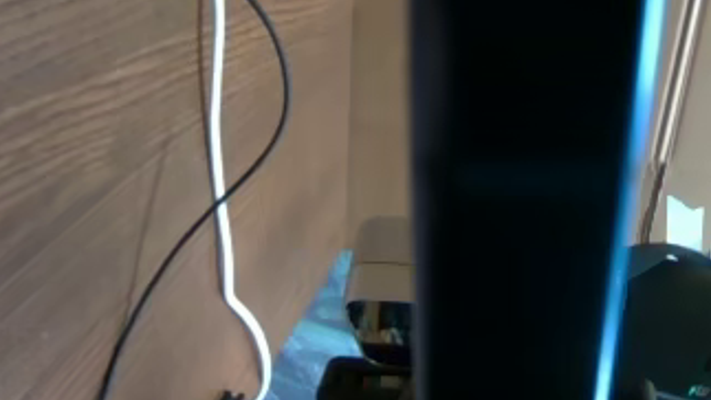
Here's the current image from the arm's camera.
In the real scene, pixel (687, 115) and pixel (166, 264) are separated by 27 in, point to point.
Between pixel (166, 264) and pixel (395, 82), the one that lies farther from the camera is pixel (395, 82).
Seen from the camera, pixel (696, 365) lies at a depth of 11 in.
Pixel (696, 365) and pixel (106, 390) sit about 16 in from each other.
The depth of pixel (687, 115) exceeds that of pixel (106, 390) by 14 in.
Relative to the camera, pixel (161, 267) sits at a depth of 23 in.
